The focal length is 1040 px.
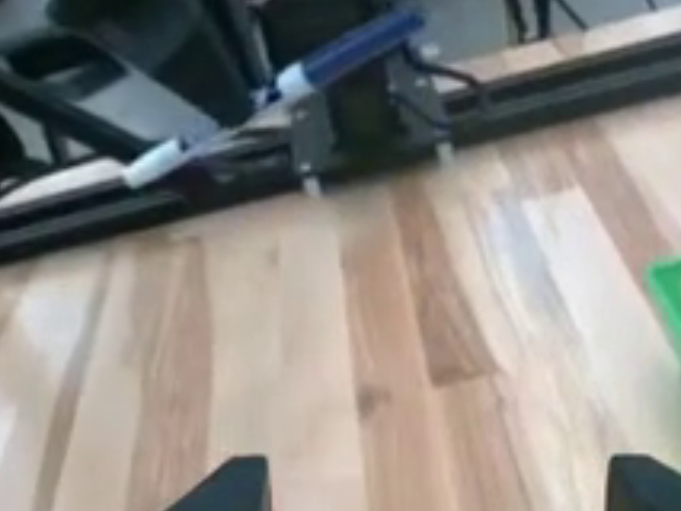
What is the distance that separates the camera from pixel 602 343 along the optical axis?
571 millimetres

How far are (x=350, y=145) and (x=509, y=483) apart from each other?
0.380 meters

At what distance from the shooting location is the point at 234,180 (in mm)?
827

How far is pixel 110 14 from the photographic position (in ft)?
1.243

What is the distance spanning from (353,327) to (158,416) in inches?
5.18

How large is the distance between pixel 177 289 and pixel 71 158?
0.253 m

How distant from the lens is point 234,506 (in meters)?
0.090

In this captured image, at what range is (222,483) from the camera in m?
0.097

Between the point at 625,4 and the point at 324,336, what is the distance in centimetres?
271.6

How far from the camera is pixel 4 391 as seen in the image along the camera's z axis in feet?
2.229

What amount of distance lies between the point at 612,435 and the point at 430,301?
17.3cm

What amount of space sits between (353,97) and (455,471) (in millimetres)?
367

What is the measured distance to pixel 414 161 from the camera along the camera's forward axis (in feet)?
2.675

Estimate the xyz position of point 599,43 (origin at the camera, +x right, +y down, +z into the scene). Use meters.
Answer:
(0.223, -0.182, 0.904)

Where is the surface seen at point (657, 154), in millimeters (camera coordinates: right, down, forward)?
(224, -71, 738)

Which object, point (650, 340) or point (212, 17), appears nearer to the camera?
point (212, 17)

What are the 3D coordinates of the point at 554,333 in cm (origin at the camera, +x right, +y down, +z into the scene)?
(12.2, 4.5, 59.0)

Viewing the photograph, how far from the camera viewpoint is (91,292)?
30.24 inches

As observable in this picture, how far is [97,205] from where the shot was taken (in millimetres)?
862
